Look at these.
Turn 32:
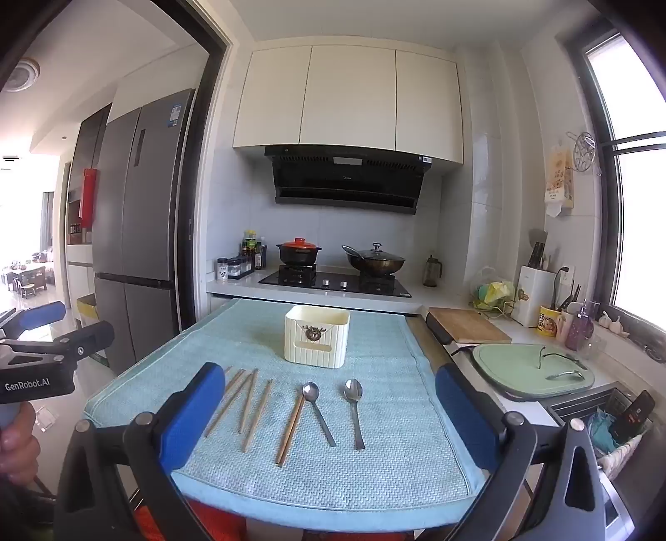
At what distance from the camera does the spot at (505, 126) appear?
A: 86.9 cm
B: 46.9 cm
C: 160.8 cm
A
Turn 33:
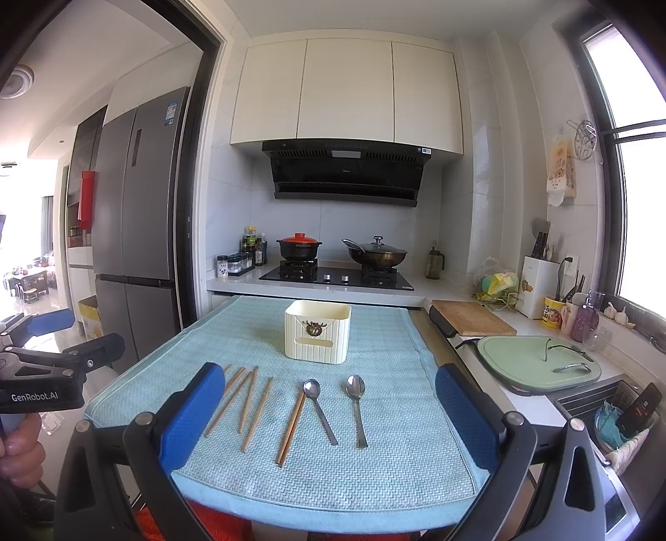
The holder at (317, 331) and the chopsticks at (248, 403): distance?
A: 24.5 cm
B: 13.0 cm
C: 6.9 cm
A
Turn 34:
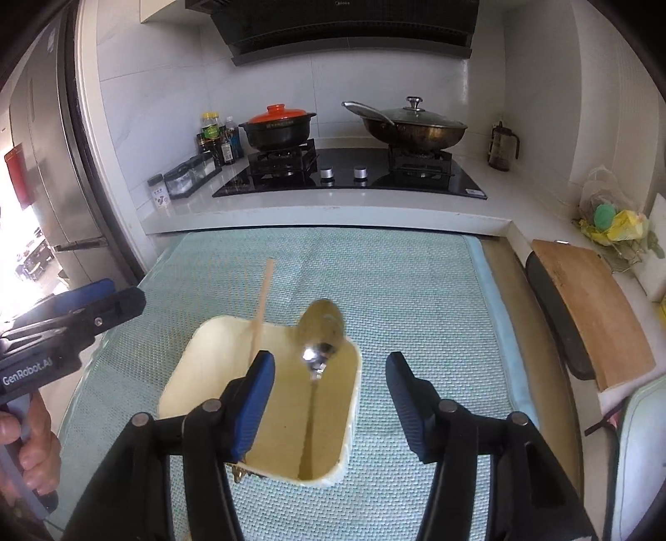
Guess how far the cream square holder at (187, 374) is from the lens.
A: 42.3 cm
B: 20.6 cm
B
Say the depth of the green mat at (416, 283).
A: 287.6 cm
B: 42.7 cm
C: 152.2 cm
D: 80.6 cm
B
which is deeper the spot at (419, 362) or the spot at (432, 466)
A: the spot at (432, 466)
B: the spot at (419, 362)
B
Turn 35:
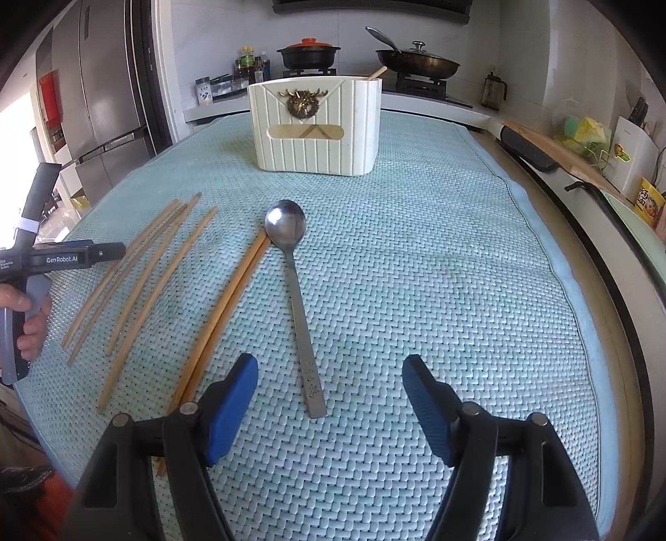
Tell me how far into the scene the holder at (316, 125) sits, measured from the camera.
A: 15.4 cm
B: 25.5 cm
B
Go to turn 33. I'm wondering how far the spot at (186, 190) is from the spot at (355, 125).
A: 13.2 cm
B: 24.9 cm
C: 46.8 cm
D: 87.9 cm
D
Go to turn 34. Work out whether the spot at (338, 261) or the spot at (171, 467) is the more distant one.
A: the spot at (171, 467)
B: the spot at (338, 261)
B
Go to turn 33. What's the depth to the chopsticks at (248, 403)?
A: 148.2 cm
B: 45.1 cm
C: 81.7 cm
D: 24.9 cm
B
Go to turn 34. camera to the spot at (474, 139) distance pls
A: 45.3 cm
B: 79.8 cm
B
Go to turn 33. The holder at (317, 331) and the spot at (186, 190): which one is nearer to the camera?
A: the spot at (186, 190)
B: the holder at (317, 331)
B
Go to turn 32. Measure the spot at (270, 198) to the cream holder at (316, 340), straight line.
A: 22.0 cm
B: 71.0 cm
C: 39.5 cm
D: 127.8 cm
D
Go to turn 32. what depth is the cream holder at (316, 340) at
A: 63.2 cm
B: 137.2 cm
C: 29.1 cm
A
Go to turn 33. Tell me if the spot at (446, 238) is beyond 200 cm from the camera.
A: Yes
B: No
B
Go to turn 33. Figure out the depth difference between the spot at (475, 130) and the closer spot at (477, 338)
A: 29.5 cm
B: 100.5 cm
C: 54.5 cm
A
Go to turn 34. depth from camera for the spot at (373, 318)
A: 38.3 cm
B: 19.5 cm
A
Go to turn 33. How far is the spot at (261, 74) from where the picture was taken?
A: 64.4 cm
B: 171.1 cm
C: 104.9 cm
C
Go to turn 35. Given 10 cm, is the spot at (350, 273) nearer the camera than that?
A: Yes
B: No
B
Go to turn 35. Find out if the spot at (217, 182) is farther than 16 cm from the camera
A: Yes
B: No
A
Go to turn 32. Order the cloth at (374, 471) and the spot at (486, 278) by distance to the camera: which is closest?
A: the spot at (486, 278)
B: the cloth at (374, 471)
B
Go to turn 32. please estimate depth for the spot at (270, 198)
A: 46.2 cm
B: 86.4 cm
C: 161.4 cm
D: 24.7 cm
C
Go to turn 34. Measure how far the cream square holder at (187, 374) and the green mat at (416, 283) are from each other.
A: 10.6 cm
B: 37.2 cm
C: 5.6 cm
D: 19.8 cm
B
